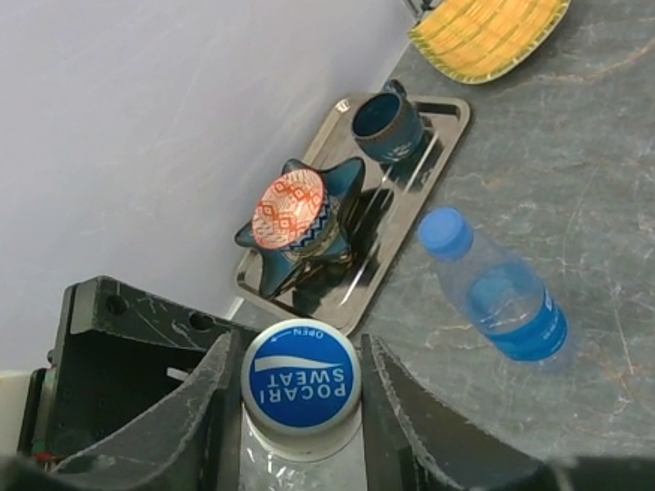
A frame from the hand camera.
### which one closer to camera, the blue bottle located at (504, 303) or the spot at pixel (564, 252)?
Looks like the blue bottle located at (504, 303).

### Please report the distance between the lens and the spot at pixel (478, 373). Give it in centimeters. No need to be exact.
I'd estimate 57 cm.

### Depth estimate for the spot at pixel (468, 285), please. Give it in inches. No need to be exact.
Roughly 16 in.

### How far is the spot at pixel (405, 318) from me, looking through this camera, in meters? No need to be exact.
0.65 m from the camera.

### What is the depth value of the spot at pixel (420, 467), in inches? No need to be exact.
Roughly 3 in from the viewpoint.

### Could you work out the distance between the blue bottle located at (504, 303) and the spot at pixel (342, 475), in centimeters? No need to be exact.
Approximately 29 cm.

